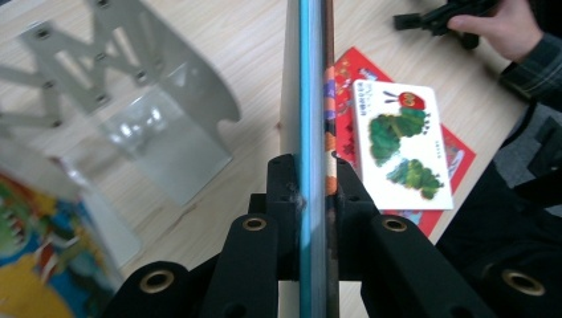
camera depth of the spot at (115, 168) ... 12.9in
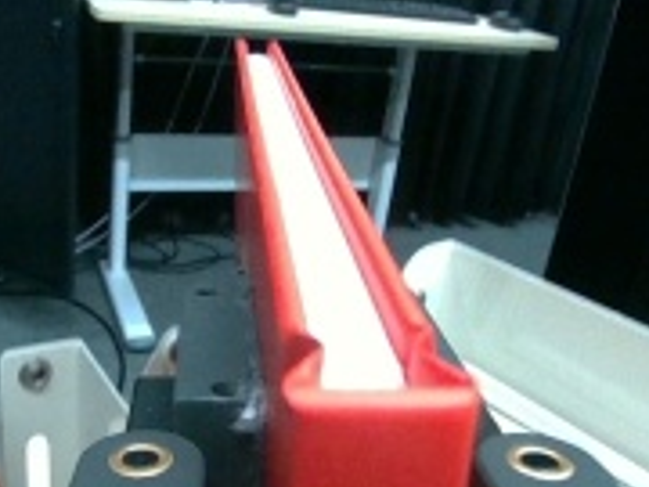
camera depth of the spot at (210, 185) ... 84.1in
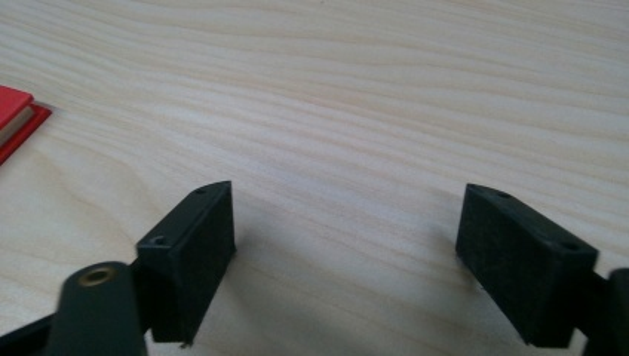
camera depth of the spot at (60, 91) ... 5.4in
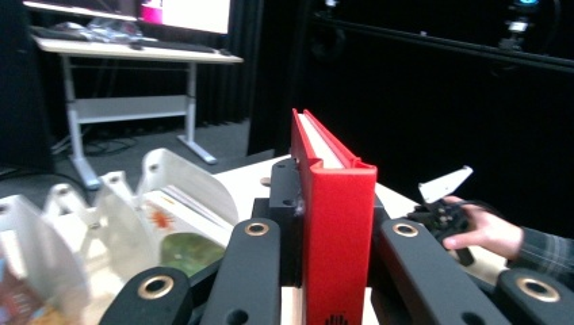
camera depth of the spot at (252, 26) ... 106.4in
